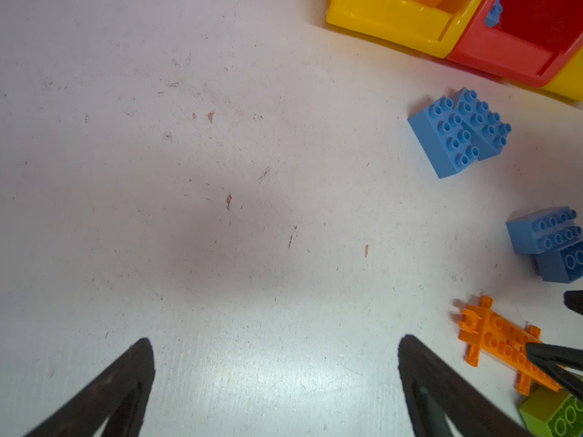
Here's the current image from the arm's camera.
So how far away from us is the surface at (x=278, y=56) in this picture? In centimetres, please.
21.0 centimetres
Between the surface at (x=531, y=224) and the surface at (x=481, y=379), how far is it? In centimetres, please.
14.6 centimetres
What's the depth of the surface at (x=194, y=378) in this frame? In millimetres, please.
163 millimetres
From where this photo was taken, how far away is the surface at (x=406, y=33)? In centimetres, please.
21.6 centimetres
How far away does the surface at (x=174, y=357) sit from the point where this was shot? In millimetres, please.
160 millimetres
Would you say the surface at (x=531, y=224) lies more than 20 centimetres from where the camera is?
Yes
